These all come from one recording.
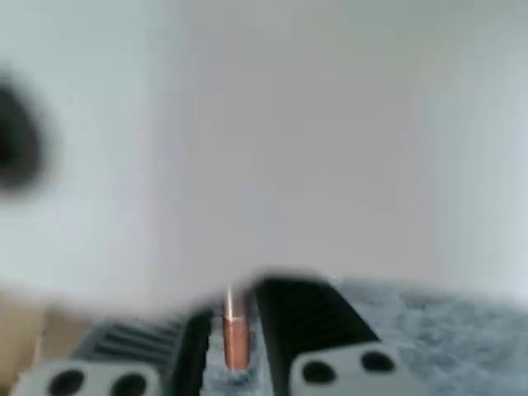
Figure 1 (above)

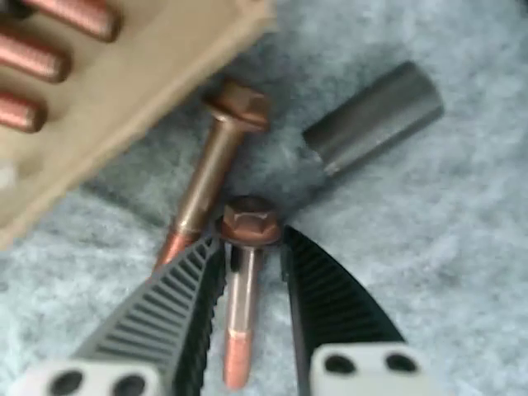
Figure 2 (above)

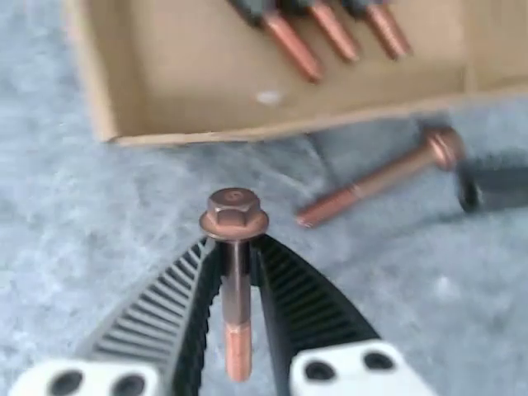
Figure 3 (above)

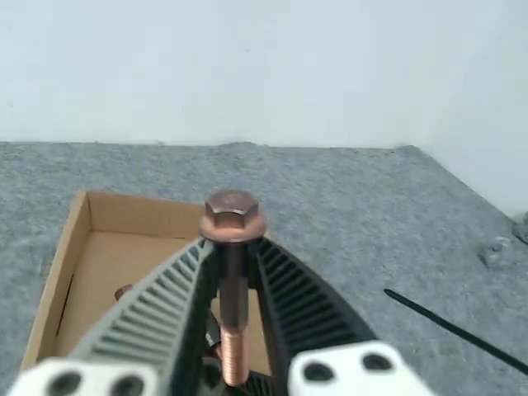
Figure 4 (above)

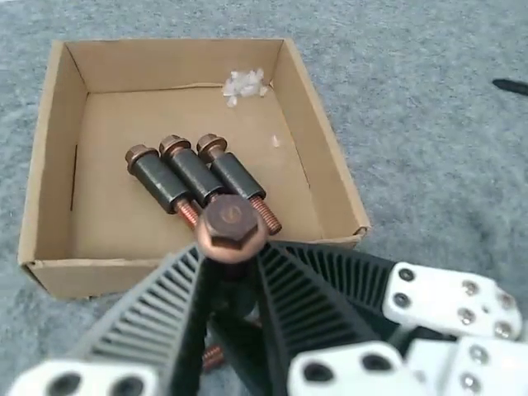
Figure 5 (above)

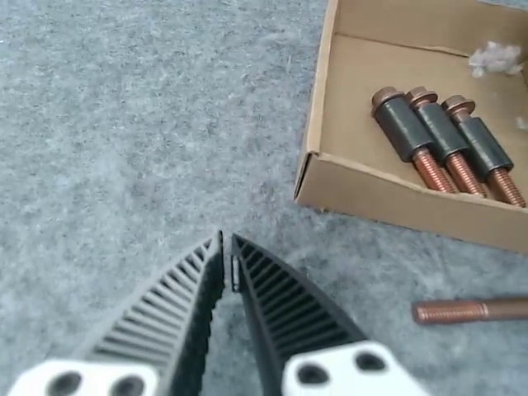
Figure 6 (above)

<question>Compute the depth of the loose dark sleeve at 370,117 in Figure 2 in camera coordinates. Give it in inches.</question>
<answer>4.0 inches</answer>
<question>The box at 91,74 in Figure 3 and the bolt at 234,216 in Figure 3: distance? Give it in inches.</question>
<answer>2.7 inches</answer>
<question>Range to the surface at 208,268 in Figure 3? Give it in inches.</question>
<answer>4.3 inches</answer>
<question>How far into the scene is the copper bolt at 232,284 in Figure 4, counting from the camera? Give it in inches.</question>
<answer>4.8 inches</answer>
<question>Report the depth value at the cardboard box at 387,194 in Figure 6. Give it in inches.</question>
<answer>6.5 inches</answer>
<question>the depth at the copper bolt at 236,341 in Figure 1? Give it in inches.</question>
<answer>5.7 inches</answer>
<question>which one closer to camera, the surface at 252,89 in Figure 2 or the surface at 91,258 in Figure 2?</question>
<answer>the surface at 252,89 in Figure 2</answer>
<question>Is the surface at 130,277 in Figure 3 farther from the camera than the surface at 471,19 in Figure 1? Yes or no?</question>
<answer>yes</answer>
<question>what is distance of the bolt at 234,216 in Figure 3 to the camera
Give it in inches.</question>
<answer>4.4 inches</answer>
